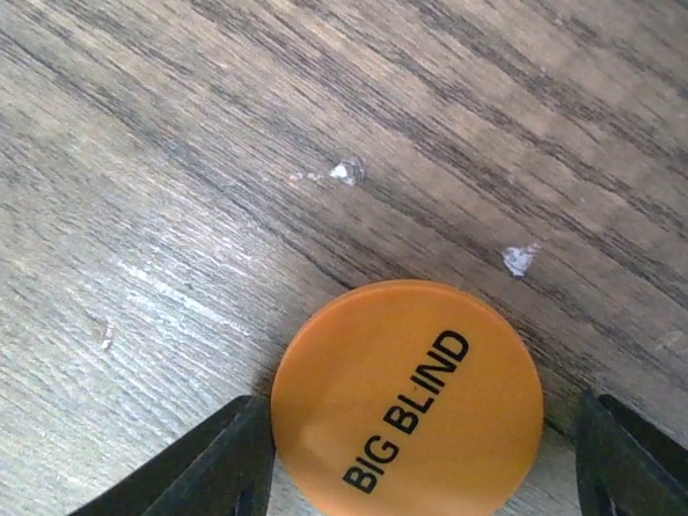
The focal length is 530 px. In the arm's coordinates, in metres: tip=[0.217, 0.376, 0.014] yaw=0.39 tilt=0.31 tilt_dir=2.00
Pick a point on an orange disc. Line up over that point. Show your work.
Orange disc: pixel (409, 398)
Spot straight below the gripper: (423, 427)
Gap right in the picture ≈ -0.002 m
Gap up in the picture ≈ 0.007 m
Picture right, in the arm's axes = (cos(yaw), sin(yaw)) = (cos(0.39), sin(0.39)) = (0.925, 0.380)
Picture up, in the arm's axes = (-sin(yaw), cos(yaw)) = (-0.380, 0.925)
Move = gap right × picture right + gap up × picture up = -0.002 × (0.925, 0.380) + 0.007 × (-0.380, 0.925) = (-0.005, 0.006) m
Target = tip + move = (0.217, 0.376) + (-0.005, 0.006) = (0.212, 0.382) m
Distance to move = √((-0.005)² + 0.006²) = 0.008 m
Lined up already (within 0.02 m)? 0.008 < 0.02, so yes
